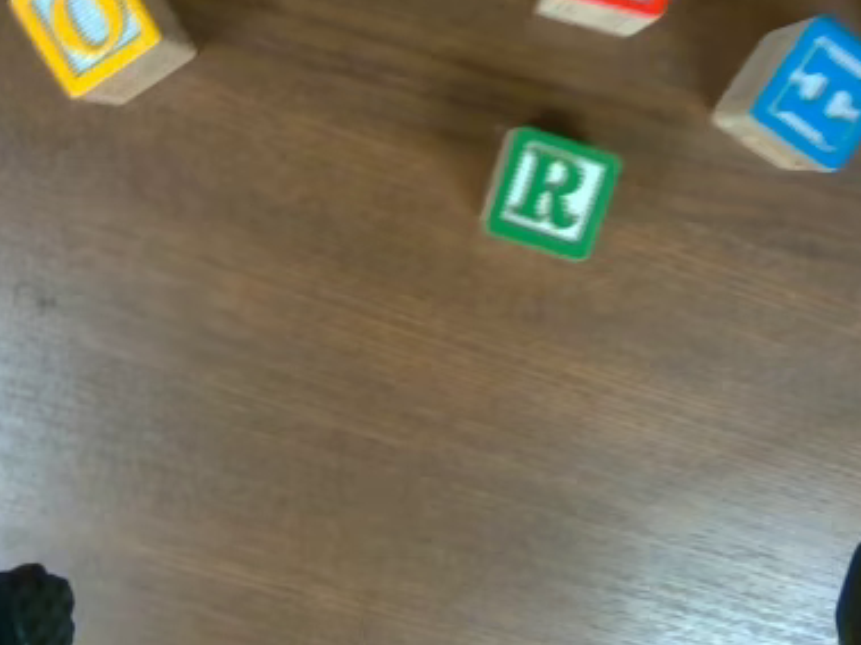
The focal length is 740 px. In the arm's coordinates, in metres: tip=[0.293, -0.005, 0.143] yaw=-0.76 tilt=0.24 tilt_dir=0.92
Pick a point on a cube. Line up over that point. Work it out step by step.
Cube: pixel (812, 91)
Spot straight below the gripper: (443, 343)
Gap right in the image: about 0.098 m
Gap up in the image: about 0.077 m
Image right, in the arm's axes = (cos(yaw), sin(yaw)) = (cos(-0.76), sin(-0.76)) = (0.725, -0.689)
Image up, in the arm's axes = (-sin(yaw), cos(yaw)) = (0.689, 0.725)
Move = gap right * image right + gap up * image up = 0.098 * (0.725, -0.689) + 0.077 * (0.689, 0.725) = (0.124, -0.012) m
New position = tip + move = (0.293, -0.005) + (0.124, -0.012) = (0.417, -0.017) m
Length of the move = sqrt(0.124^2 + (-0.012)^2) = 0.125 m
Lined up before moving (within 0.02 m)? 0.125 >= 0.02, so no
